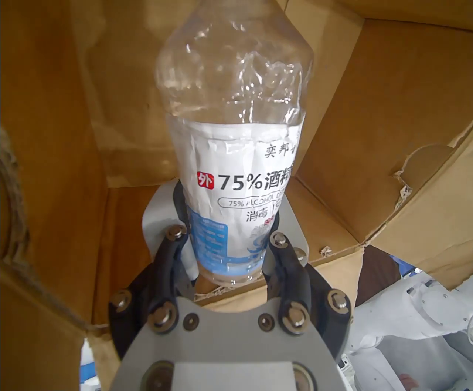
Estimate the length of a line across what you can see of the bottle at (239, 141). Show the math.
Physical size: about 5.3 cm
Edge pixels: (169, 131), (297, 150)
Size in pixels = sqrt((297 - 169)^2 + (150 - 131)^2) = 129 px
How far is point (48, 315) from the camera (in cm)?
7.6
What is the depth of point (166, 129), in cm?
19.5
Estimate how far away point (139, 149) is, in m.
0.199
